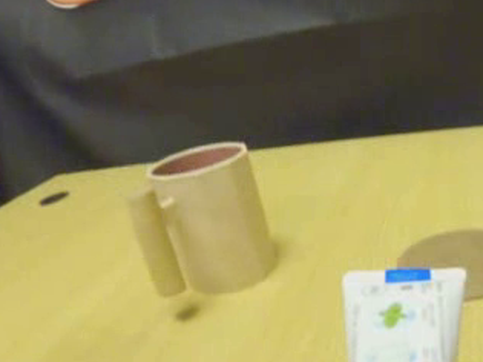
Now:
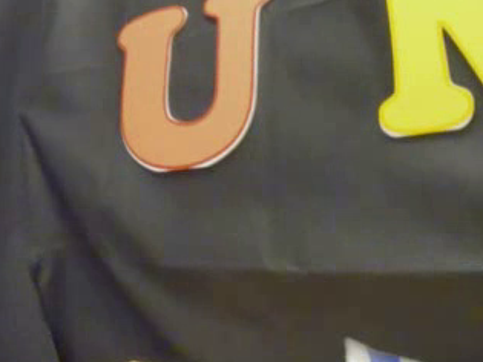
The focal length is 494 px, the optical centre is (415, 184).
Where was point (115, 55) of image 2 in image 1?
out of view
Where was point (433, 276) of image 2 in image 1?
[271, 42]
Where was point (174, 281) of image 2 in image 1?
[88, 93]
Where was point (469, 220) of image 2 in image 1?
out of view
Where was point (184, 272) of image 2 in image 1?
[95, 82]
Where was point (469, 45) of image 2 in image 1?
out of view
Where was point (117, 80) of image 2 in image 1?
out of view
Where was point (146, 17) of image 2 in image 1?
out of view
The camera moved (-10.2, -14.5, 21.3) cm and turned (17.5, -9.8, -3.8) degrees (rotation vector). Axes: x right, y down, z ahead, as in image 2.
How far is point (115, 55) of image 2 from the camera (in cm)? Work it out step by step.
In image 1: out of view, so can't triangulate
Depth ≈ 76.8 cm
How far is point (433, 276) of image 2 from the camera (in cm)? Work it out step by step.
In image 1: (271, 42)
Lens distortion: too large to triangulate
Depth ≈ 54.5 cm
